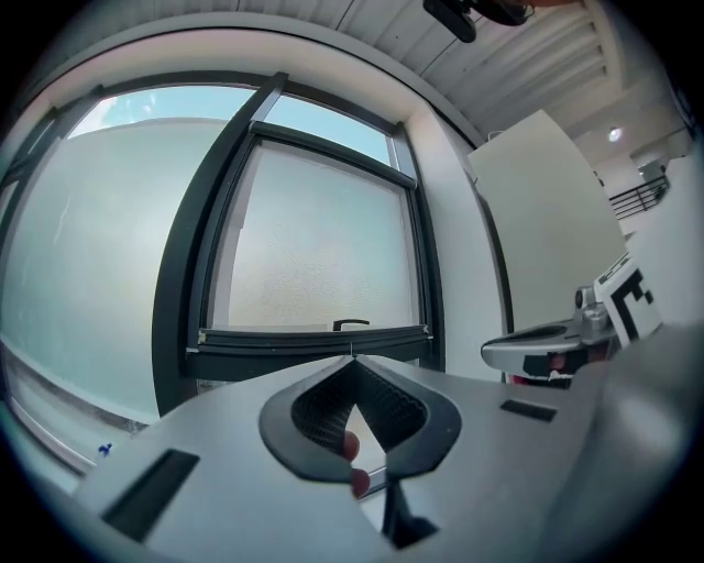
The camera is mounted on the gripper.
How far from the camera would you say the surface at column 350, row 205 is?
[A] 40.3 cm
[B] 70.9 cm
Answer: B
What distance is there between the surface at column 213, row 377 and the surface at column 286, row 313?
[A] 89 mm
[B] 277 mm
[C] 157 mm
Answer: B
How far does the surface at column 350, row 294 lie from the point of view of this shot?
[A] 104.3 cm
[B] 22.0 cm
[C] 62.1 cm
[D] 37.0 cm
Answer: C
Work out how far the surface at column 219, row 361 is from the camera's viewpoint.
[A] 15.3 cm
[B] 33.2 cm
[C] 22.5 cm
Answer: B
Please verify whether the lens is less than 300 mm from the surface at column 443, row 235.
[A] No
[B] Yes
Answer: A
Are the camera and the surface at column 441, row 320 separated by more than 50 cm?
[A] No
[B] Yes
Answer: B
